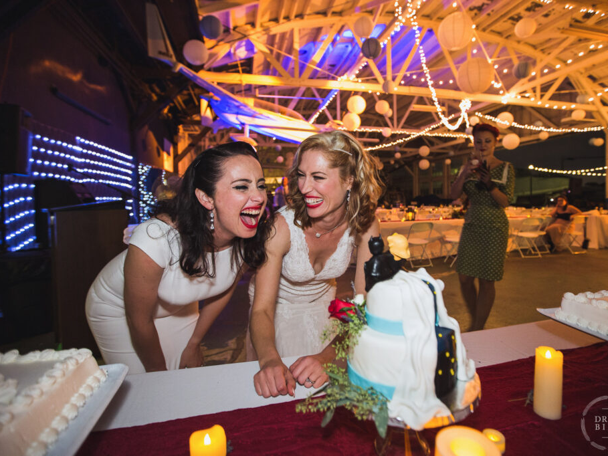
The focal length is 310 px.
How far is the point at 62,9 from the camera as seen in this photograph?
4846mm

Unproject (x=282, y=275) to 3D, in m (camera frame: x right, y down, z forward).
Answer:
(-0.14, 0.31, 2.07)

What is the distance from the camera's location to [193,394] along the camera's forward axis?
1072 mm

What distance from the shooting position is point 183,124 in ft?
48.9

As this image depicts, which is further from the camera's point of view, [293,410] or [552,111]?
[552,111]

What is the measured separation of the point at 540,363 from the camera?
890mm

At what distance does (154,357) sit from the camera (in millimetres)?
1669

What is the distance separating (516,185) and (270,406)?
2231cm

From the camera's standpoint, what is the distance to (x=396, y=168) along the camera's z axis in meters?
25.8

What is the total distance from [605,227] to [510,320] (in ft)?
26.8

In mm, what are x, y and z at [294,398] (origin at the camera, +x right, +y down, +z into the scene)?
(-32, 577, 1055)

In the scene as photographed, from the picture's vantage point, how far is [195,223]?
165 cm

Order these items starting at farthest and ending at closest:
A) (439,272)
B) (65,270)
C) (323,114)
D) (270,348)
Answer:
(323,114) → (439,272) → (65,270) → (270,348)

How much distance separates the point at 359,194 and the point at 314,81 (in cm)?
758

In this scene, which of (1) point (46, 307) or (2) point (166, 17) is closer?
(1) point (46, 307)

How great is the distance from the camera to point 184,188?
1.68m

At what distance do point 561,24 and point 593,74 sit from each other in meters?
4.99

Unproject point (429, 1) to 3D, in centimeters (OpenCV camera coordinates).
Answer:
(284, -516, 710)

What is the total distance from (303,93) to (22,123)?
11.5m

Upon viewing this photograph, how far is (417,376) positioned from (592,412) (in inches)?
27.6

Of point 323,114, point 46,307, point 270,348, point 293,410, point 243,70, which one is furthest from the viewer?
point 323,114

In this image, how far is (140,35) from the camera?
605cm

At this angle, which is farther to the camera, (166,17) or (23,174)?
(166,17)
